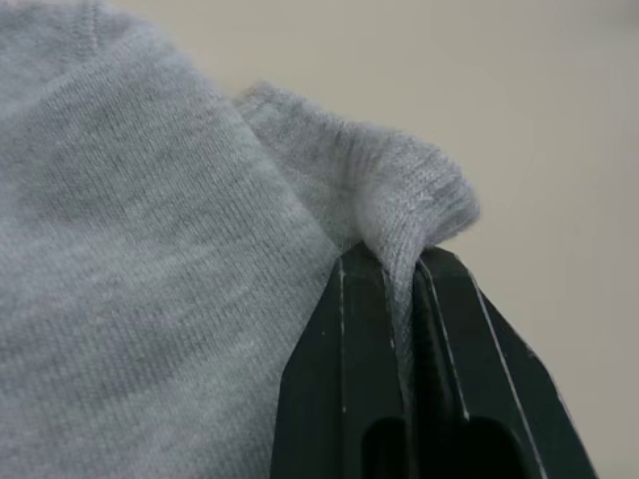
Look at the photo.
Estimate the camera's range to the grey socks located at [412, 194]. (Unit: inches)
approx. 3.3in
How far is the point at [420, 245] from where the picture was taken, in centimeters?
approx. 8.0cm
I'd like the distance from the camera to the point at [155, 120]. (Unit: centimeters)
approx. 9.9cm
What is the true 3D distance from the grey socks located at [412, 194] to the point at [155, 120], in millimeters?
approx. 51mm
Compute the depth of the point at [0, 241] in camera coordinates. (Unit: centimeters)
approx. 8.8cm
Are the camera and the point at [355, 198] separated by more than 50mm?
yes
